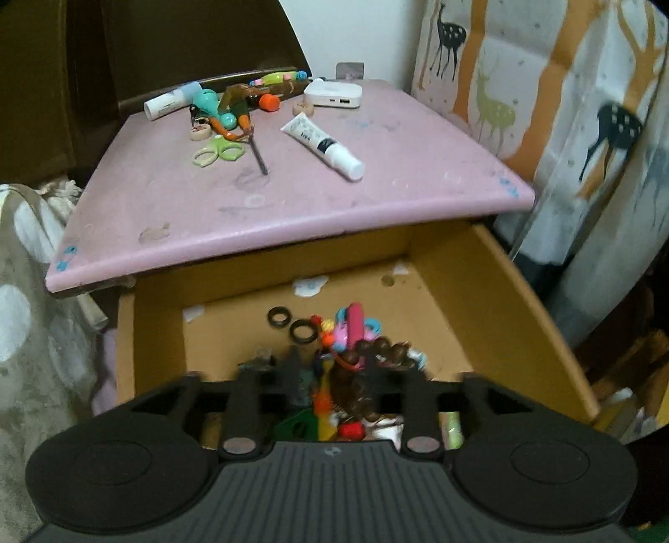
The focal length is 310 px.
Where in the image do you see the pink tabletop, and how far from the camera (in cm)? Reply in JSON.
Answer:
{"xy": [293, 201], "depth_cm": 23.8}

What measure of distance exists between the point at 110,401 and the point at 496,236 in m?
0.533

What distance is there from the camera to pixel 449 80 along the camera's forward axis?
1.149 ft

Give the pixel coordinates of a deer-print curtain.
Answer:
(586, 105)

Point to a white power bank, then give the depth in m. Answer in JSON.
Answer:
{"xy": [333, 94], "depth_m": 0.368}

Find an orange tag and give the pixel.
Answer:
[322,403]

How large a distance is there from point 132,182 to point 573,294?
0.548 metres

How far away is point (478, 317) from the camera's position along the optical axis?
33.5cm

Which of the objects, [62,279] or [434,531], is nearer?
[434,531]

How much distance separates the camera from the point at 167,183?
0.253 meters

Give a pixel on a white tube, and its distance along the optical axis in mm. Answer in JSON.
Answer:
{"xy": [322, 146], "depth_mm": 266}

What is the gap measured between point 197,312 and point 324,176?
0.247 metres

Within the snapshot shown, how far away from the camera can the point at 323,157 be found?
0.890 feet

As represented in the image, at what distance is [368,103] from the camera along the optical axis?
405 millimetres

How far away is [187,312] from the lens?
38.1cm

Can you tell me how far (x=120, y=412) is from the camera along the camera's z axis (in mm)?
62

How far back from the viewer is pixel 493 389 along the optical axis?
80mm

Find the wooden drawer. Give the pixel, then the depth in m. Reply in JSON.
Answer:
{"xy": [481, 293], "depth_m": 0.321}

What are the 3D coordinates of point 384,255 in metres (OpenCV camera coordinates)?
(0.078, -0.034, 0.449)

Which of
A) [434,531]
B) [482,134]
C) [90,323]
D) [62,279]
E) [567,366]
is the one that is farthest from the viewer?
[482,134]

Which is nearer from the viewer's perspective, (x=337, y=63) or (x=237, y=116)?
(x=237, y=116)

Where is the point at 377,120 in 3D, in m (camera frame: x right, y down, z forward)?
(0.059, -0.203, 0.360)

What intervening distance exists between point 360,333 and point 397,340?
59mm
